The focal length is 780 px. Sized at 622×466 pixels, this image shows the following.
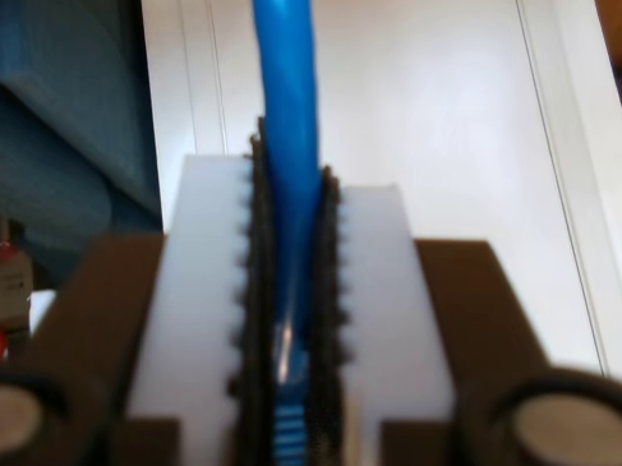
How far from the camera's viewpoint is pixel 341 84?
175.1 centimetres

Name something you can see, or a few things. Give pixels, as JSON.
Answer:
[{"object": "thin bright-blue network cable", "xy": [277, 28]}]

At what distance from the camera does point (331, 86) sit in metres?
1.75

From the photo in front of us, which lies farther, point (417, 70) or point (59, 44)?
point (417, 70)

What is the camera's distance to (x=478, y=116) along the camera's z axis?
1.71 meters

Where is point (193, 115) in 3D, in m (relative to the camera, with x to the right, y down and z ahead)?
(-0.268, -0.268, 1.766)

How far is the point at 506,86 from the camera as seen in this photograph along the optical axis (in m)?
1.72

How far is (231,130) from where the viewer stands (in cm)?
175.4

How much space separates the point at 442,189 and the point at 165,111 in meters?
0.65

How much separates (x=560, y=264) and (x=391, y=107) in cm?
49.5

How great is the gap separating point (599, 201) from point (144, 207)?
100.4 cm

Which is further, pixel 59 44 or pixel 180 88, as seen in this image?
pixel 180 88

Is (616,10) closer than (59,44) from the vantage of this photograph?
No

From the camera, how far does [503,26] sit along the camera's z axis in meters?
1.74

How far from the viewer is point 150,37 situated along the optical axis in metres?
1.81

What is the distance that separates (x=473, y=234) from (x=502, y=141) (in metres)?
0.22

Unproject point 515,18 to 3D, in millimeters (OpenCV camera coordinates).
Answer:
(460, -484, 1743)

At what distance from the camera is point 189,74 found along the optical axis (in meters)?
1.78
